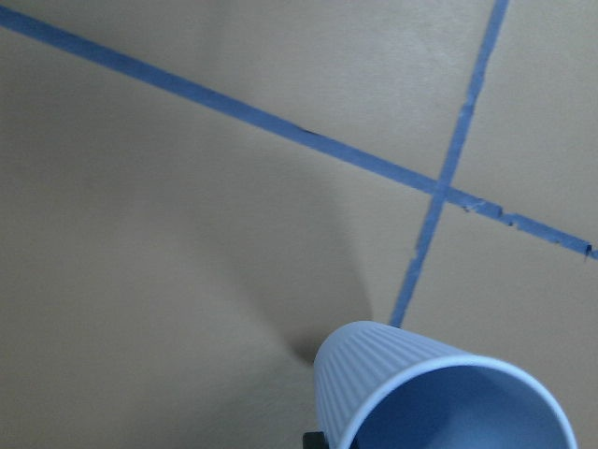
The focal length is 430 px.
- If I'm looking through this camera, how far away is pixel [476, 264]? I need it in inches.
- 11.3 inches
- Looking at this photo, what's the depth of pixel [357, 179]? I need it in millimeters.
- 266 millimeters
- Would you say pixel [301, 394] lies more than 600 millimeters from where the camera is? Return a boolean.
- false
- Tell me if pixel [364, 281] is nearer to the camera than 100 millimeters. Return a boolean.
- false
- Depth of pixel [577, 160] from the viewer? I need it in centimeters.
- 30.2 centimeters
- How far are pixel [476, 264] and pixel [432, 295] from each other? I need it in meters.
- 0.037 meters
